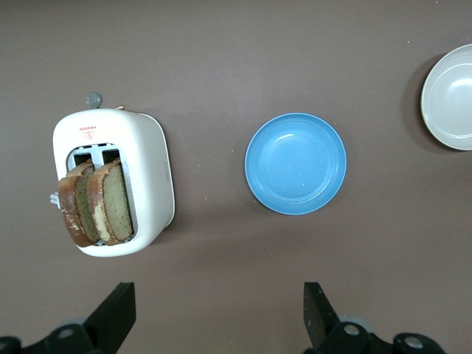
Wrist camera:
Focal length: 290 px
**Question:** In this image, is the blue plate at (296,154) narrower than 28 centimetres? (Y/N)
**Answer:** Y

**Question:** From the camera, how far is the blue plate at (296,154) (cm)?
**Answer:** ~56.6 centimetres

